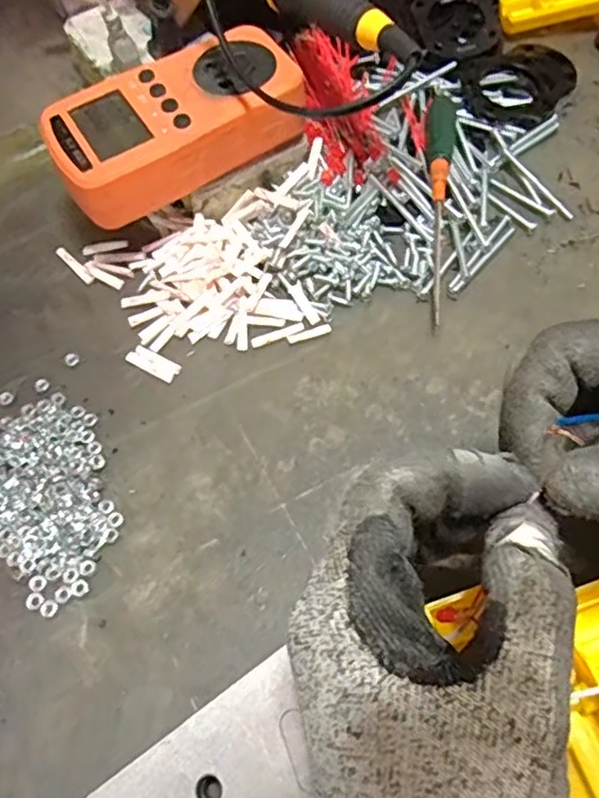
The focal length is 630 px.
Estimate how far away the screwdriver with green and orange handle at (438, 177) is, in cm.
34.6
